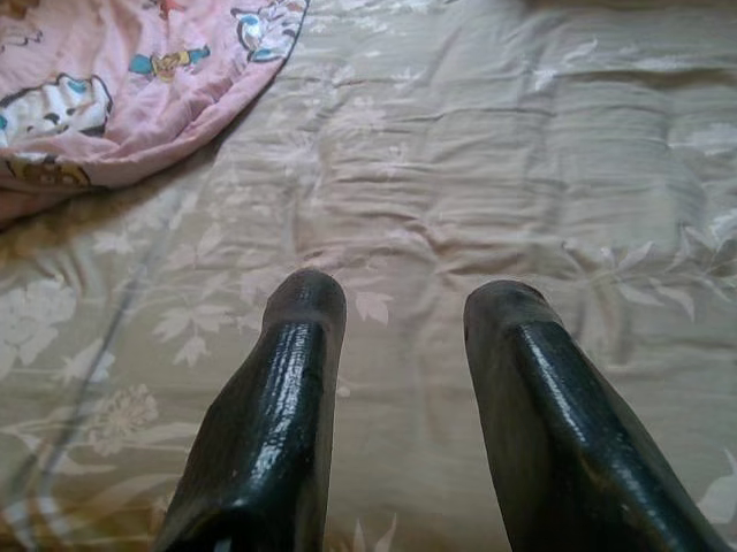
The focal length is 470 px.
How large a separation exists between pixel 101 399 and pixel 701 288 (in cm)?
54.0

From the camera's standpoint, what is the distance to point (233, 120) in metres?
0.627

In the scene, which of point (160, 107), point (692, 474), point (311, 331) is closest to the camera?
point (311, 331)

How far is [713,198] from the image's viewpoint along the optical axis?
465 millimetres

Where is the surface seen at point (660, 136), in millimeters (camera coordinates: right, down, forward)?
(346, -168, 537)

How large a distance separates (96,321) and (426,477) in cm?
34.7

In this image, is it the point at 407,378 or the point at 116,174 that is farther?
the point at 116,174

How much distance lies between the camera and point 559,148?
21.28 inches

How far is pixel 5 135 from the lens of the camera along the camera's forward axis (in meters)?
0.620

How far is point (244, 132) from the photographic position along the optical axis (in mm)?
611

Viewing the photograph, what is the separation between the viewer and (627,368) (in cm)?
37.0

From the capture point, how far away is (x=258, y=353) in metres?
0.070

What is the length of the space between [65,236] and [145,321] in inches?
6.85

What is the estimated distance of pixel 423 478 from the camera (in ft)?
1.116

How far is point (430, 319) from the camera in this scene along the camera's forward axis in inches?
16.47

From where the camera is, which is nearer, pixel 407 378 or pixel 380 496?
pixel 380 496

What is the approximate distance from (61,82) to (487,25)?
0.653 m

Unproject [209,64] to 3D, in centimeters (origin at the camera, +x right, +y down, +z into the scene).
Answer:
(-24.0, -32.1, 68.6)

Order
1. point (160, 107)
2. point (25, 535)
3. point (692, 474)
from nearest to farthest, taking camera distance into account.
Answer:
point (692, 474)
point (25, 535)
point (160, 107)

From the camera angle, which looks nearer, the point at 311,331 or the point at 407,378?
the point at 311,331

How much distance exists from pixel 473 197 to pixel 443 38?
1.144 ft

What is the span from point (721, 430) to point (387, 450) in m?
0.248

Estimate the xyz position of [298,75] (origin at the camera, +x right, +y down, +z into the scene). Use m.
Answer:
(-0.104, -0.302, 0.681)
